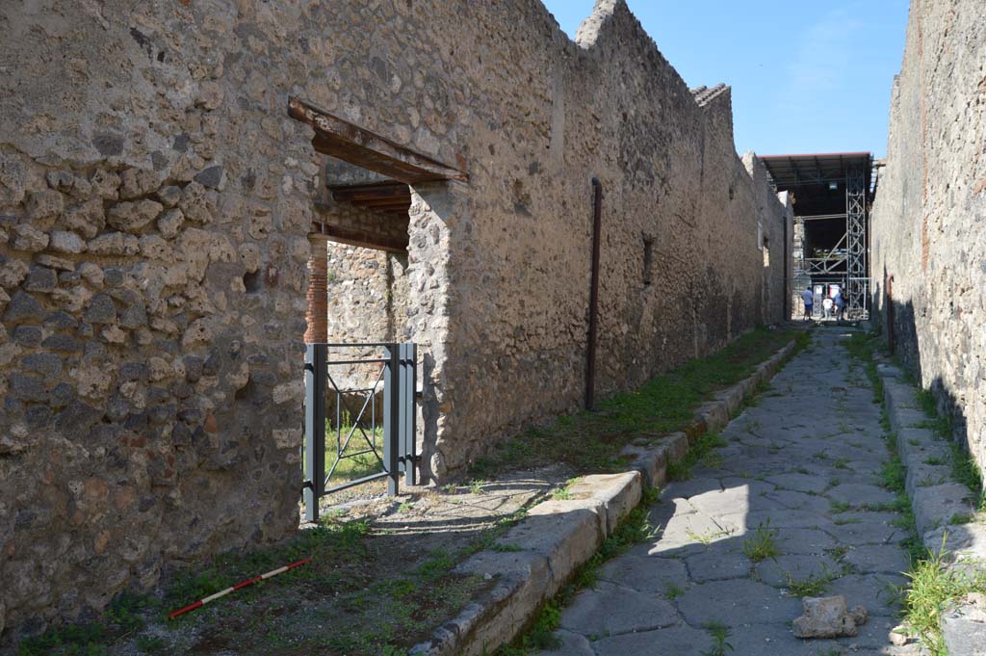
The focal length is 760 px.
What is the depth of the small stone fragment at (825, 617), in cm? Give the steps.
Opposite edges: (792, 621), (867, 616)
Actual span ≈ 26.7 cm
Span in pixels = √((867 − 792)² + (621 − 616)²) = 75 px
Distance from the camera = focal length × actual span ÷ span in pixels = 760 × 26.7 ÷ 75 = 270.6 cm
